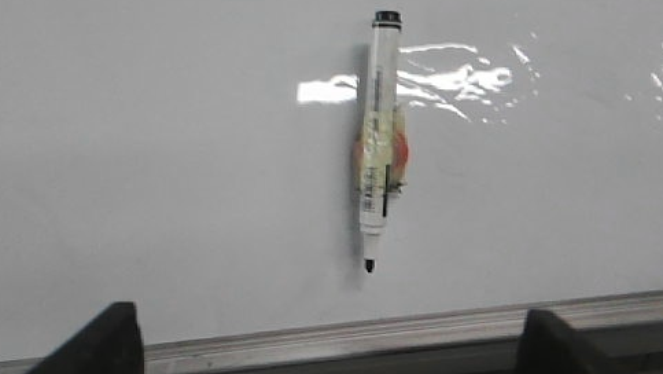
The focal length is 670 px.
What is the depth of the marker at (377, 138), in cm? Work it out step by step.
True size ~ 13.4 cm
Endpoints: (370, 271), (384, 12)
Apparent size = sqrt((384 - 370)**2 + (271 - 12)**2) = 259 px
Distance = focal length * true size / apparent size = 670 * 13.4 / 259 = 34.7 cm
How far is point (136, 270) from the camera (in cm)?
35.7
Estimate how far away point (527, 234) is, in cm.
38.1
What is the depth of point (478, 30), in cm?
37.2
